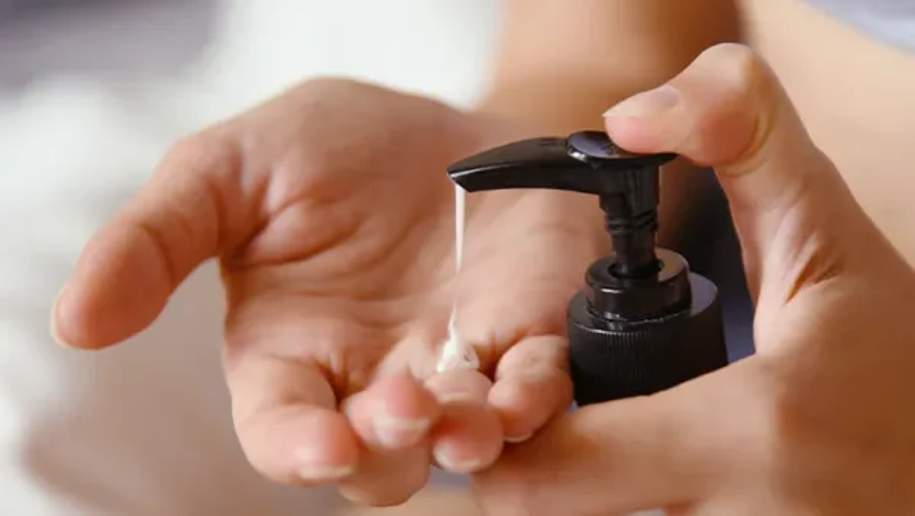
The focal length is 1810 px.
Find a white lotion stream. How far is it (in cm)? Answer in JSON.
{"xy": [455, 342], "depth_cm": 36.3}
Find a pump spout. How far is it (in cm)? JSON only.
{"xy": [586, 177], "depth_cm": 31.9}
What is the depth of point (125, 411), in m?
0.43
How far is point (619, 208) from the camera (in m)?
0.32
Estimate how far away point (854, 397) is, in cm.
32.1
